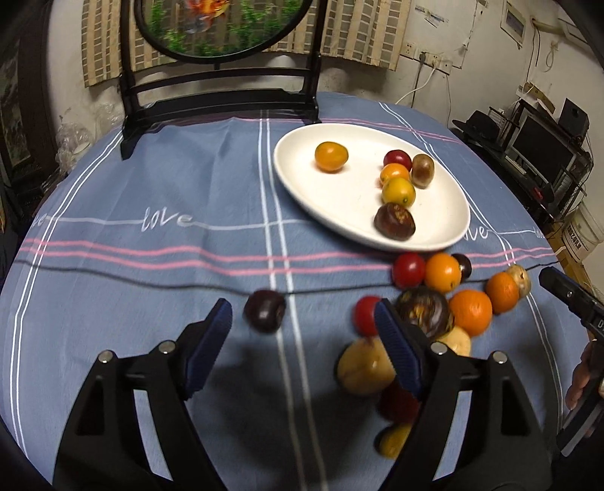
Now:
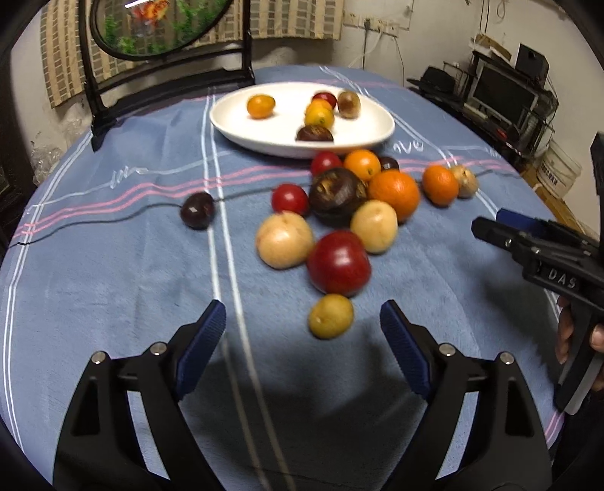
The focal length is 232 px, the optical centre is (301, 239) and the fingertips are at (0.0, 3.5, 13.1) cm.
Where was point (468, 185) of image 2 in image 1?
[523, 290]
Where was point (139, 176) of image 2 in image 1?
[181, 230]
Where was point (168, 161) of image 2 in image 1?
[217, 210]
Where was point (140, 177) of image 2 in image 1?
[183, 232]
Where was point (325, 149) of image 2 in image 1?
[411, 250]
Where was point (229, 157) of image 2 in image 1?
[297, 228]
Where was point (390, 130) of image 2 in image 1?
[467, 223]
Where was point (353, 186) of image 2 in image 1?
[443, 315]
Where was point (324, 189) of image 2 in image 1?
[417, 317]
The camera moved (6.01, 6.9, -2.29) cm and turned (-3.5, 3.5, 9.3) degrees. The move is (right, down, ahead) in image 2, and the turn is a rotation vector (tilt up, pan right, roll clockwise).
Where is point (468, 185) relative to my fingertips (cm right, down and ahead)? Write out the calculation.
In image 1: (523, 290)
Lens distortion: too large to triangulate
Depth by eye ≈ 21.2 cm
Right of the camera ≈ 19.3 cm
Down from the camera ≈ -6.2 cm
Offset = (right, down, depth) − fingertips = (19.3, -6.2, 21.2) − (0.0, 3.5, 13.1) = (19.3, -9.7, 8.1) cm
If I closed now, would that point be between the fingertips? no
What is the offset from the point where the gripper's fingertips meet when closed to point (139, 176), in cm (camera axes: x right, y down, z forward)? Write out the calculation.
In image 1: (181, 230)
Lens distortion: too large to triangulate
Depth by eye ≈ 20.8 cm
Right of the camera ≈ -18.2 cm
Down from the camera ≈ -7.1 cm
Offset = (right, down, depth) − fingertips = (-18.2, -7.1, 20.8) − (0.0, 3.5, 13.1) = (-18.2, -10.6, 7.7) cm
If I closed now, would that point be between the fingertips? no
